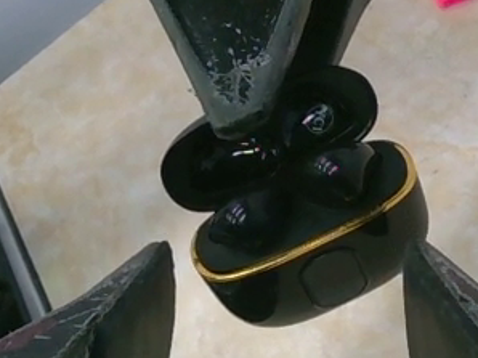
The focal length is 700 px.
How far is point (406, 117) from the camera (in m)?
0.443
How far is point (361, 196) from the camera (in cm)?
14.8
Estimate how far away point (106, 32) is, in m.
0.633
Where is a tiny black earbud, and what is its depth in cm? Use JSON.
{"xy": [249, 222], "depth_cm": 15.0}
